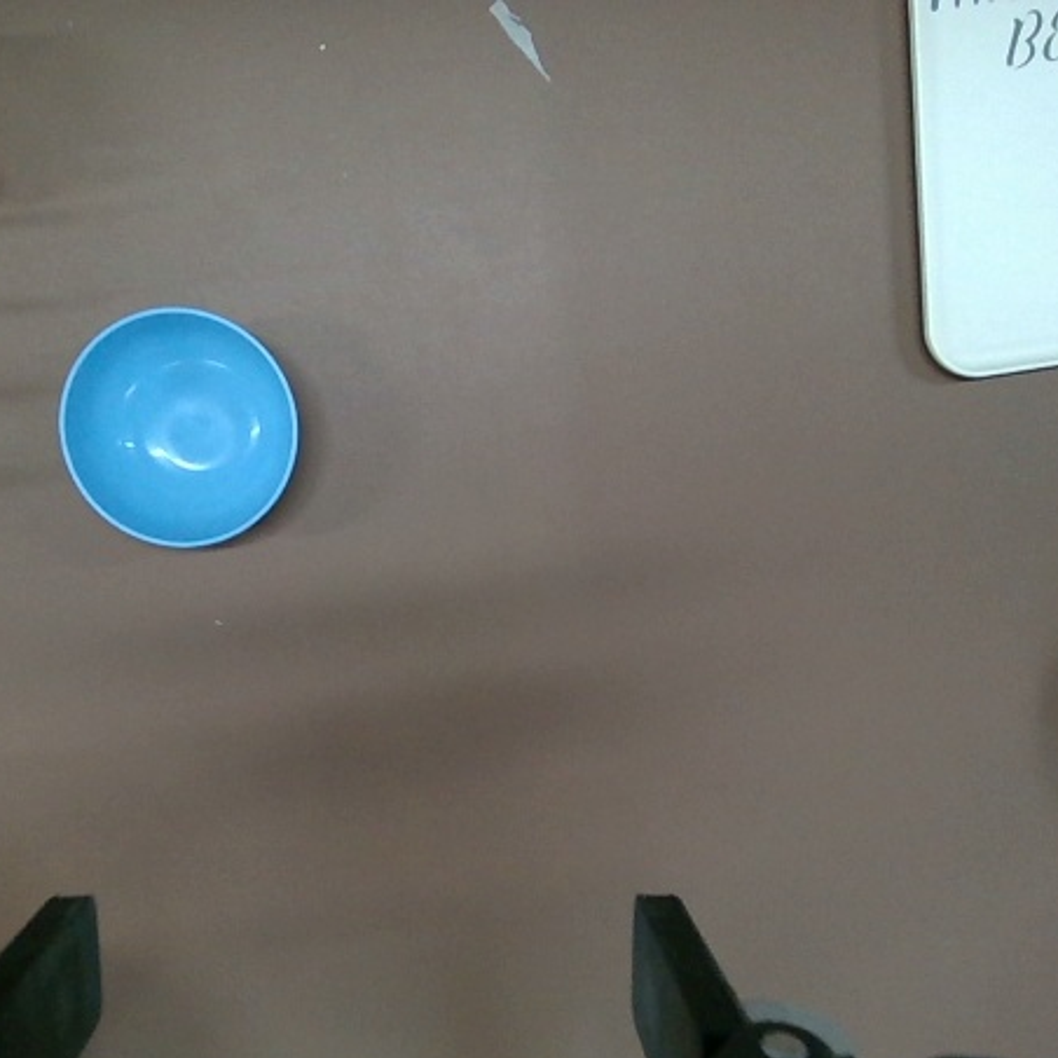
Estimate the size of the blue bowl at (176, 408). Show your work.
True size ≈ 13.6 cm
Opposite edges: (177, 310), (177, 546)
Size in the image = 546 - 310 = 236 px
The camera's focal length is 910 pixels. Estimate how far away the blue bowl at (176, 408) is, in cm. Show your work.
Depth = focal length * true size / size in the image = 910 * 13.6 / 236 = 52.4 cm
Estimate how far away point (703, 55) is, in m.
0.54
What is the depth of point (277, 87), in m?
0.53
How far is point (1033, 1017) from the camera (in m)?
0.65
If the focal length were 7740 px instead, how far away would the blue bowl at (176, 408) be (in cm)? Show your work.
Depth = focal length * true size / size in the image = 7740 * 13.6 / 236 = 446.0 cm
